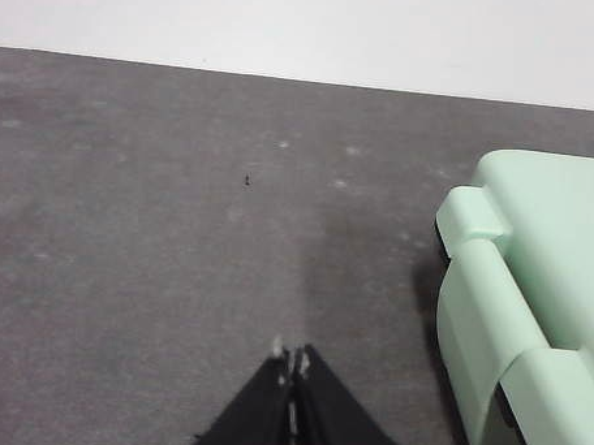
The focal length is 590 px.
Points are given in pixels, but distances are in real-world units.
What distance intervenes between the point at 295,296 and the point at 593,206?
0.163 meters

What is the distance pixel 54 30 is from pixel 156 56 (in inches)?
4.58

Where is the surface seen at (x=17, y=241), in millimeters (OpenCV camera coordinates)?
(-169, 11, 358)

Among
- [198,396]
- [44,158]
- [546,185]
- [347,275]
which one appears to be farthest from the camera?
[44,158]

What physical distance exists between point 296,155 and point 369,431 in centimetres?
43.7

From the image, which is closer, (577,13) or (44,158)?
(44,158)

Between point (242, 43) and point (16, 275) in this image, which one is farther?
point (242, 43)

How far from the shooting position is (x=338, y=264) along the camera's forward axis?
1.236 feet

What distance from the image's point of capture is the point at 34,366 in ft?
0.906

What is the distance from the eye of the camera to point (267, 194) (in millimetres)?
446

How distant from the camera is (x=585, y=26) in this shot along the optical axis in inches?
26.24

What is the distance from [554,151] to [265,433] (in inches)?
22.48

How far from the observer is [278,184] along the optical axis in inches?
18.23

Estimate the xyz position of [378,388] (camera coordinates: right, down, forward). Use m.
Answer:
(0.040, 0.081, 0.288)

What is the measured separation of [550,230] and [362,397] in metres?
0.116

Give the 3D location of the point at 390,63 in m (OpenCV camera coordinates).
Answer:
(0.108, -0.186, 0.690)

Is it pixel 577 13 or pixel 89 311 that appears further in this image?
pixel 577 13

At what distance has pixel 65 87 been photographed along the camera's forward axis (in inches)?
23.24

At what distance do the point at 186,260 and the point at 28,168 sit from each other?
165mm

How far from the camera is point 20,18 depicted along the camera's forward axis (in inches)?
26.22

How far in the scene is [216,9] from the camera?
0.660 m

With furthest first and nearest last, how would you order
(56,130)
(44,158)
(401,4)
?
1. (401,4)
2. (56,130)
3. (44,158)

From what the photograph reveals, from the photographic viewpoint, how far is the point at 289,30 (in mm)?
672
